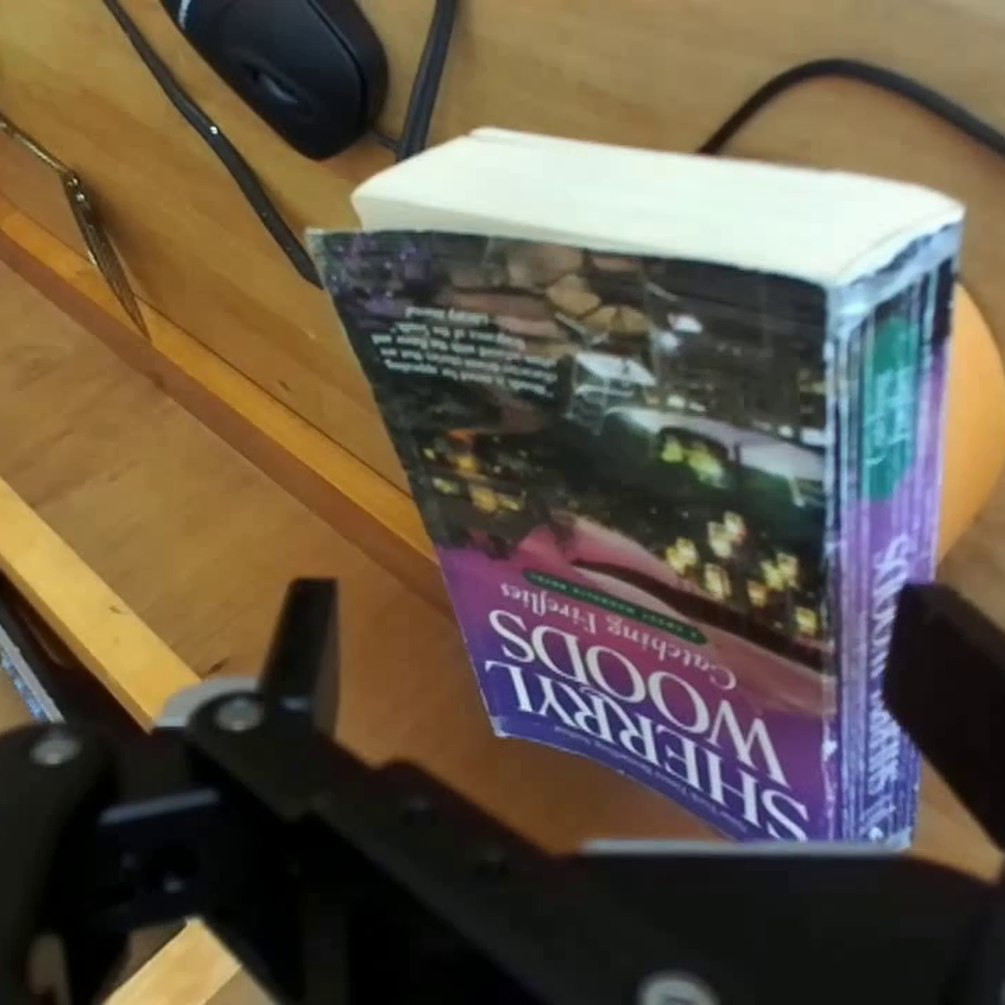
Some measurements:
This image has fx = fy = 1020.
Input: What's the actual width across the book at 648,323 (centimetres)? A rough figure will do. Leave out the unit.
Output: 11
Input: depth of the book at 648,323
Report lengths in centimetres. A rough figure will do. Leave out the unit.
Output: 17
